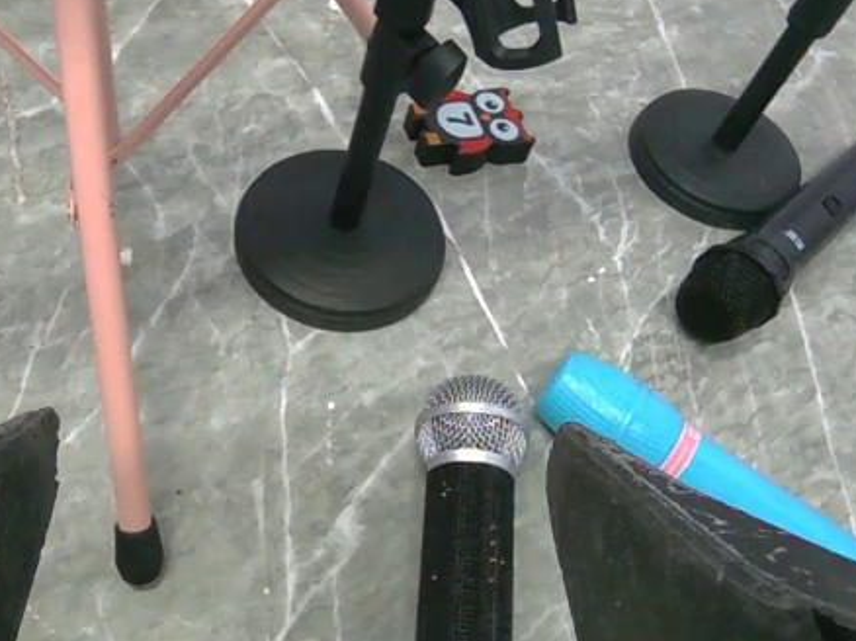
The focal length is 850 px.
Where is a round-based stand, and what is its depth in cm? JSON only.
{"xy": [339, 280], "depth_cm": 43.5}
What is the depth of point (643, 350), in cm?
45.7
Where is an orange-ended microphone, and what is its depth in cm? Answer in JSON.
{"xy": [735, 286], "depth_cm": 43.1}
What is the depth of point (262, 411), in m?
0.41
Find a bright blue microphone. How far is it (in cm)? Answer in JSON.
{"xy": [597, 397], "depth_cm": 38.7}
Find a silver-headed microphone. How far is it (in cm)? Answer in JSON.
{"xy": [471, 423], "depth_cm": 36.4}
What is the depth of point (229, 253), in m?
0.46
